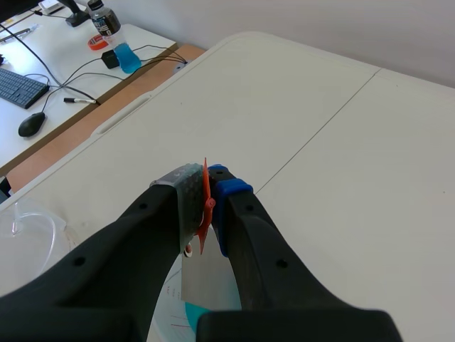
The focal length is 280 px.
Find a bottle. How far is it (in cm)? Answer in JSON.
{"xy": [106, 23], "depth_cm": 80.0}
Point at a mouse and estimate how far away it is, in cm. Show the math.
Pixel: (29, 127)
Edge pixels: (20, 136), (43, 113)
Size in pixels = √((43 − 20)² + (136 − 113)²) = 33 px
Real size ≈ 10.0 cm
Distance = focal length × real size / size in pixels = 280 × 10.0 / 33 = 84.8 cm
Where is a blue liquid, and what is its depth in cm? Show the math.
Pixel: (130, 62)
Edge pixels: (119, 63), (133, 53)
Size in pixels = √((133 − 119)² + (63 − 53)²) = 17 px
Real size ≈ 5.6 cm
Distance = focal length × real size / size in pixels = 280 × 5.6 / 17 = 92.2 cm
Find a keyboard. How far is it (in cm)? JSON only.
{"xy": [21, 90], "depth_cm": 100.6}
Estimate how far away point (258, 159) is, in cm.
33.6
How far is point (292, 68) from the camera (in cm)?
41.8
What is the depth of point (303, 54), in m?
0.432
